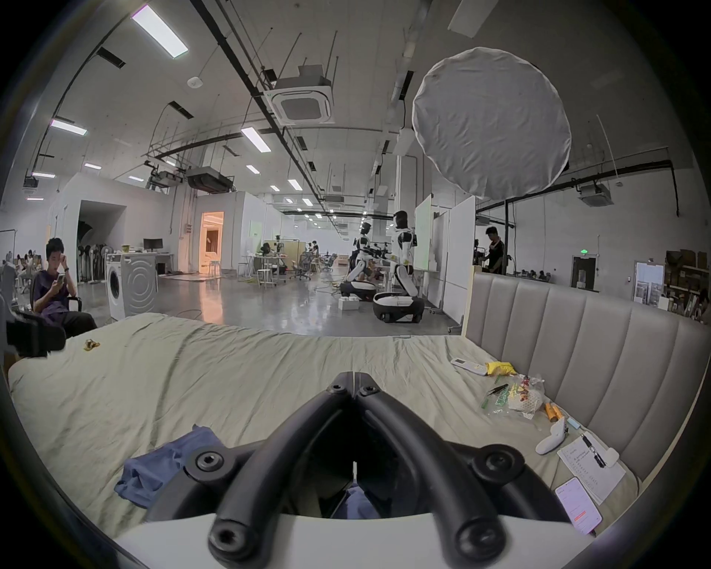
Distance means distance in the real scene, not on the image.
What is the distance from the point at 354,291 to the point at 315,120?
10.752 feet

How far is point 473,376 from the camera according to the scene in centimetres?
61.6

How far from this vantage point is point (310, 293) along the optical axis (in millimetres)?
4653

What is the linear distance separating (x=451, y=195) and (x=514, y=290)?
6.849 metres

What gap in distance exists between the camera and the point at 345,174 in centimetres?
733.5

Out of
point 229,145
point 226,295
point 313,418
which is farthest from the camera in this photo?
point 229,145

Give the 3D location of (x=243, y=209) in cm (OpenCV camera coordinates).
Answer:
(-378.6, -253.0, 613.7)

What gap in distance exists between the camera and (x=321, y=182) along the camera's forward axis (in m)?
7.632

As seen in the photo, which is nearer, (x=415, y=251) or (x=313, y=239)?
(x=415, y=251)

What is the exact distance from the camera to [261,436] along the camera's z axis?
34.5cm

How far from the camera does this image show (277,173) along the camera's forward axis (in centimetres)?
675.4

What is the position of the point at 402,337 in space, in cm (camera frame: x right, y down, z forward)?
(23.7, 26.7, 102.3)

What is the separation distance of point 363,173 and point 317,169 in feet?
5.822

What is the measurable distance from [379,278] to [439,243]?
2152mm

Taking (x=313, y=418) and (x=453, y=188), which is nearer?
(x=313, y=418)

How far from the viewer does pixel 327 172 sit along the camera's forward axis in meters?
7.336

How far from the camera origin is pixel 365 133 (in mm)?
5484

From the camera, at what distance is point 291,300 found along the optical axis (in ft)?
12.935

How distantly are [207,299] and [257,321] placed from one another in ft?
5.971

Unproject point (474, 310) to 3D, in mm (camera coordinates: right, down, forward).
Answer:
(598, 128, 944)

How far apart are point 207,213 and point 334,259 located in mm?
5014

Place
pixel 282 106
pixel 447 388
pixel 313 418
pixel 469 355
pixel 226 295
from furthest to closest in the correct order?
pixel 226 295
pixel 282 106
pixel 469 355
pixel 447 388
pixel 313 418

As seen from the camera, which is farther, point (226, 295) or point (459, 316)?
point (226, 295)
